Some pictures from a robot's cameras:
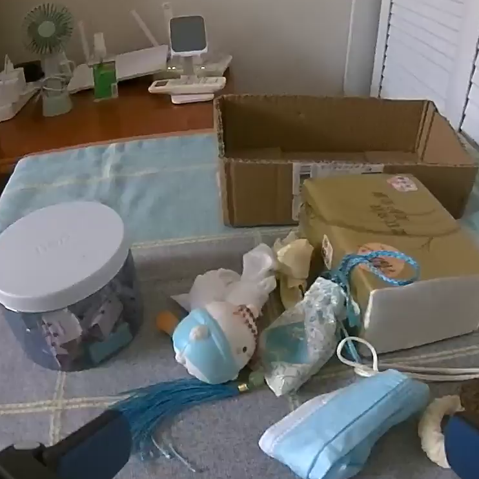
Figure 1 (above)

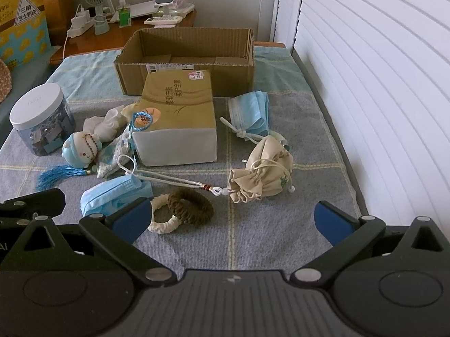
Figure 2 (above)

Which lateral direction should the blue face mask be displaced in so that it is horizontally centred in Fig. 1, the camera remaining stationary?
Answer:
Left.
